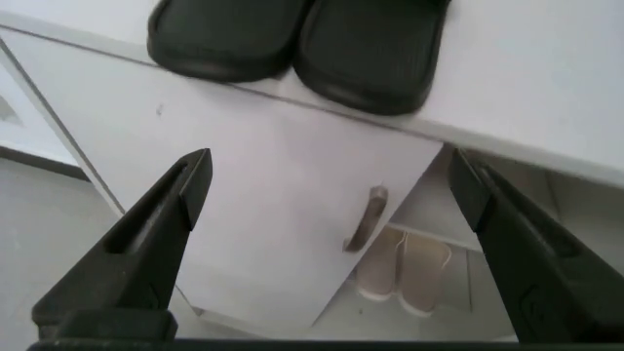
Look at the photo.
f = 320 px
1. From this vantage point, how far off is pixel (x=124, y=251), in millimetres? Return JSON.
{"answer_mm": 80}
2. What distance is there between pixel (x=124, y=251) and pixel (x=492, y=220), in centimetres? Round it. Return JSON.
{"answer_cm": 10}
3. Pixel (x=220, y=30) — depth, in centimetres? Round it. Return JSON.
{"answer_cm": 19}
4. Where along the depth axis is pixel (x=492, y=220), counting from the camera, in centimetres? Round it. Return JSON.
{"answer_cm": 10}
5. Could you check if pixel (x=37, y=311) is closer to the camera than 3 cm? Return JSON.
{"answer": false}
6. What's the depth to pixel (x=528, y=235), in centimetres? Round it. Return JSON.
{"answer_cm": 8}
